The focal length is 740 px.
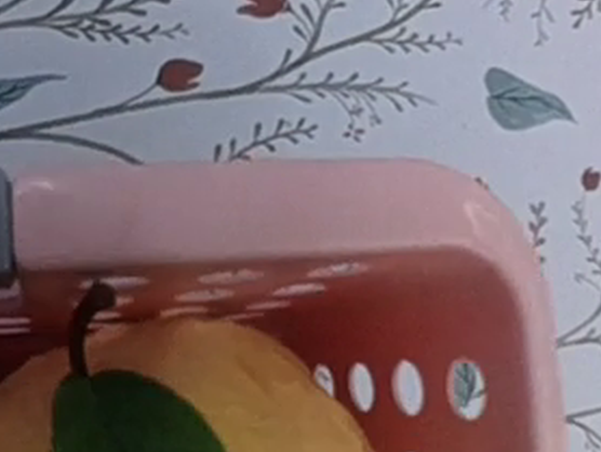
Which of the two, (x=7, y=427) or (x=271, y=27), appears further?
(x=271, y=27)

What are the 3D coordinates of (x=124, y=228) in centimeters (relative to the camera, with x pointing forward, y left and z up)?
(7.6, 1.8, 0.0)

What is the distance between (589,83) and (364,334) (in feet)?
0.459

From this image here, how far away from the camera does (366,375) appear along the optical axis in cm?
11.8

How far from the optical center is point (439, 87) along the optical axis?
0.194m

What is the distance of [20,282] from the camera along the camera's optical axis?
7.5 cm

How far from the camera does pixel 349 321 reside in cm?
12.0

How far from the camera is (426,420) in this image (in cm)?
10.5

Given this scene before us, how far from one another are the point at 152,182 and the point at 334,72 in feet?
0.375

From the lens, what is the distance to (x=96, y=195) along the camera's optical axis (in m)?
0.074

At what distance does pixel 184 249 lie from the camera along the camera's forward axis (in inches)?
3.07

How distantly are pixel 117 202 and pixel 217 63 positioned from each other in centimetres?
10.3

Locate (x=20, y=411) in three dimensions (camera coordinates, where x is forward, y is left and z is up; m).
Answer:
(0.086, 0.035, -0.024)

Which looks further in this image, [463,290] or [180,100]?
[180,100]

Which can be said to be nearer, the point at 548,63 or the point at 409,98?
the point at 409,98

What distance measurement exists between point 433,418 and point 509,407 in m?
0.015

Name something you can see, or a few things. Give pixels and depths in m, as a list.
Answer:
- pink basket [470, 264]: 0.091 m

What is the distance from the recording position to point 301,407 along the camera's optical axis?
94 millimetres
